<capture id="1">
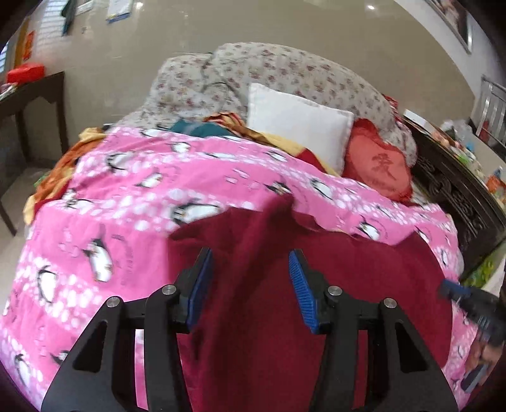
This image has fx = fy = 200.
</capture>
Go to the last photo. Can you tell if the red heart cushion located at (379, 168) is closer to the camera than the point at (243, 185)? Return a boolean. false
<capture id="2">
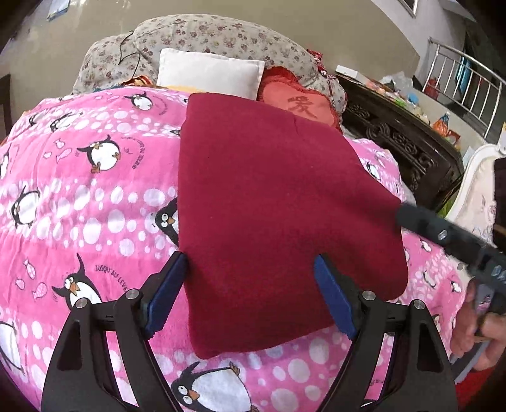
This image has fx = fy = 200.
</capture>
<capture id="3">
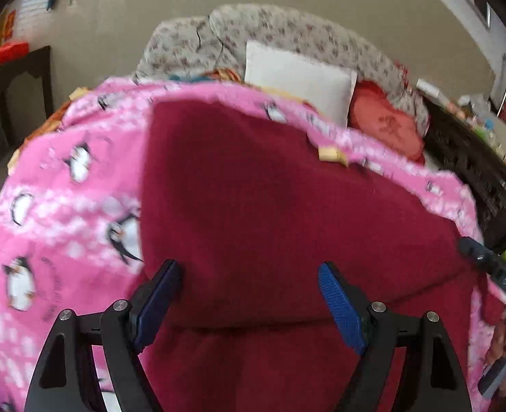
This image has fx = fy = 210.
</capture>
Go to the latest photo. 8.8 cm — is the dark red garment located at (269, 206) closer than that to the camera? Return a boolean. false
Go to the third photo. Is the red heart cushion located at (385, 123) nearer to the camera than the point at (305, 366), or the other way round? the point at (305, 366)
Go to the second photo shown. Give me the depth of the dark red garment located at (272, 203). approximately 14 cm
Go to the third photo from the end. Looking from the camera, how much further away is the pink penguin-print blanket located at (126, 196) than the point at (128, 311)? approximately 15 cm
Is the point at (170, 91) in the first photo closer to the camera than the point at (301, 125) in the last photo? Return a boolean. false
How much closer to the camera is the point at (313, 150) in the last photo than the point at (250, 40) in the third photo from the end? 49 cm
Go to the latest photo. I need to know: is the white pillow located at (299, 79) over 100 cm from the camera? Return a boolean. false
